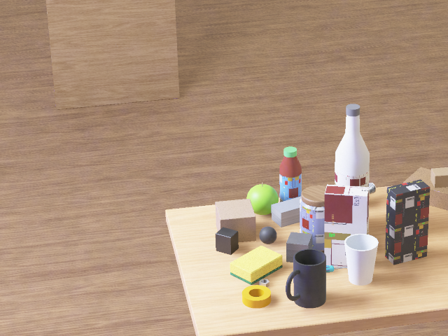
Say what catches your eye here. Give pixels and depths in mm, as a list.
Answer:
- mug (308,278): 2786 mm

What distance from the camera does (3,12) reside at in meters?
7.011

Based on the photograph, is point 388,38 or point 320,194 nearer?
point 320,194

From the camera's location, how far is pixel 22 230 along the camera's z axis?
4996mm

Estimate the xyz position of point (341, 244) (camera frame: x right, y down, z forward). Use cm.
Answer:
(25.3, 16.4, 292.9)

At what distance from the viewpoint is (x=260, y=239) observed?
9.979 feet

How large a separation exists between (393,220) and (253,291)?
1.110 ft

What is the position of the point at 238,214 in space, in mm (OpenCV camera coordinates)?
(32, 104, 3049)

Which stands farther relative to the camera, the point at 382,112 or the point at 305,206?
the point at 382,112

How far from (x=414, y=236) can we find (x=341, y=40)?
3.666 m

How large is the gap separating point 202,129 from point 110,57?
52.4 cm

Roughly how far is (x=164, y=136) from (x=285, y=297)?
2.855 meters

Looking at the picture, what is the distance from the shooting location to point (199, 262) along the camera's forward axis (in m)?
2.992

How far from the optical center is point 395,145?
5.520 meters

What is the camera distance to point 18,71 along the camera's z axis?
20.714 feet

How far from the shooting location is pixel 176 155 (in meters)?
5.500

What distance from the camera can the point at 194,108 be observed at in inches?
232.29

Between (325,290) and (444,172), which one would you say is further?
(444,172)
